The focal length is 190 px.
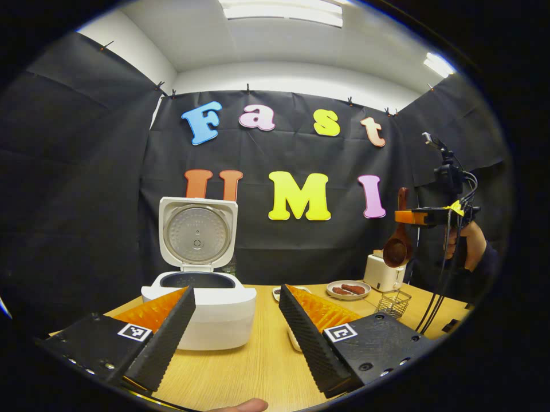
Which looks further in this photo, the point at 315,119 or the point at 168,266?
the point at 315,119

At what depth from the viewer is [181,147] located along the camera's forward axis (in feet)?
2.927

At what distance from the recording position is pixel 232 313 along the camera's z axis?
263 mm

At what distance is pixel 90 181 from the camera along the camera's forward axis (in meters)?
0.453

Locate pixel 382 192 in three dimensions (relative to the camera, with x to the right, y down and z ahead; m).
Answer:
(0.657, -0.092, 0.965)

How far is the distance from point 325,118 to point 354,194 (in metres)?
0.592

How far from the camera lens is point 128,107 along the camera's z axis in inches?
23.50

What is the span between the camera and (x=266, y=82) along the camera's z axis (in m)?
1.099

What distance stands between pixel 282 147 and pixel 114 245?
3.393ft

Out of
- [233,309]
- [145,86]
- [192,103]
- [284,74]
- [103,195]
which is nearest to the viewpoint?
[233,309]

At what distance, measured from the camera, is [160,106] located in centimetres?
87.1

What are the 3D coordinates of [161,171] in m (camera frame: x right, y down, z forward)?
(-0.602, -0.218, 0.829)

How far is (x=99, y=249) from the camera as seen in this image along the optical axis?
0.481m

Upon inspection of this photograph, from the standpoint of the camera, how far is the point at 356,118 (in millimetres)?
1053

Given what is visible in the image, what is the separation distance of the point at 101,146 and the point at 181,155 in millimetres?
462

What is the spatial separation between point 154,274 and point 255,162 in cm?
88.2

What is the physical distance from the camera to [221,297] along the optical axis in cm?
27.7

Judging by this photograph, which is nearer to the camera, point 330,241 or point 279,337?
point 279,337

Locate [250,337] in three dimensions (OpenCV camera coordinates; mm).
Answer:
(-42, 367, 335)

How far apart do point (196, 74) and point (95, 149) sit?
4.079 ft

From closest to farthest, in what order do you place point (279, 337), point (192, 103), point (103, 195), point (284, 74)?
point (279, 337)
point (103, 195)
point (192, 103)
point (284, 74)

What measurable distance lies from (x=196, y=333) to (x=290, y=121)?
3.880 ft

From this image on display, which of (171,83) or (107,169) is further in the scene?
(171,83)
